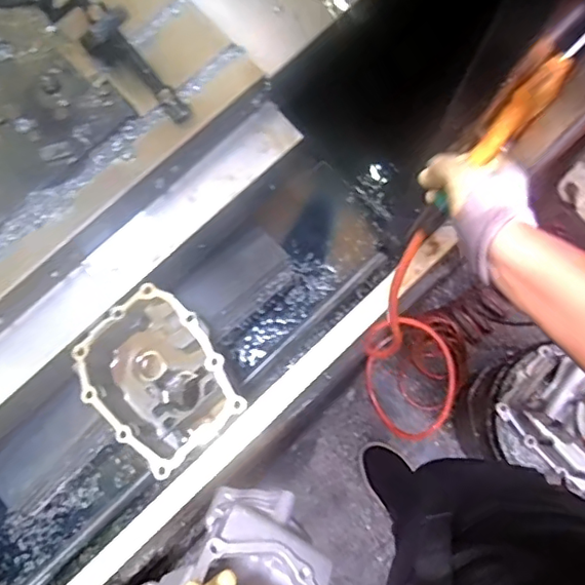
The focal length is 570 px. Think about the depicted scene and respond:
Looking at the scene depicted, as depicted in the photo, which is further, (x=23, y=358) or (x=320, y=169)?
(x=320, y=169)

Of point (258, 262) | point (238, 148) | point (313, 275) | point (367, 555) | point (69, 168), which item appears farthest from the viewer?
point (367, 555)

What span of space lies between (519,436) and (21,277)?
89.4 cm

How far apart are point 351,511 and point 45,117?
3.607 ft

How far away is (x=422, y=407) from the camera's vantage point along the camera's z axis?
1.453 meters

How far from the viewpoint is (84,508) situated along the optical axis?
43.80 inches

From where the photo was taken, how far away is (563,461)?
1.021 meters

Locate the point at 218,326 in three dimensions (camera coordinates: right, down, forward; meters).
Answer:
(-0.139, 0.064, 1.075)

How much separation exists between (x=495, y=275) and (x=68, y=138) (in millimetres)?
557

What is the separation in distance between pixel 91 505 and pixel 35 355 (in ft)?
1.392

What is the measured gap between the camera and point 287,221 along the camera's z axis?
1223 mm

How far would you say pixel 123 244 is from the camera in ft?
2.722

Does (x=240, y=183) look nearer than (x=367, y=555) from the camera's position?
Yes

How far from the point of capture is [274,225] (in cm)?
122.3

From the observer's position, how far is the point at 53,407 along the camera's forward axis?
0.958 meters

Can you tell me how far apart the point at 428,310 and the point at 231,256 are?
652mm

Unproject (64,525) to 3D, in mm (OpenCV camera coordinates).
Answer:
(-439, 449, 1105)

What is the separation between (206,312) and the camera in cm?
107.7

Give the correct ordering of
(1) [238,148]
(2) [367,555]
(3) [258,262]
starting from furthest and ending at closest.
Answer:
(2) [367,555] → (3) [258,262] → (1) [238,148]

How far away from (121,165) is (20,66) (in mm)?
188

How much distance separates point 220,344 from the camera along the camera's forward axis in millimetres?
1143

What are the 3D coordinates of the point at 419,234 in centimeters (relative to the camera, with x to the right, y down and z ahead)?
(14.0, -6.4, 63.3)
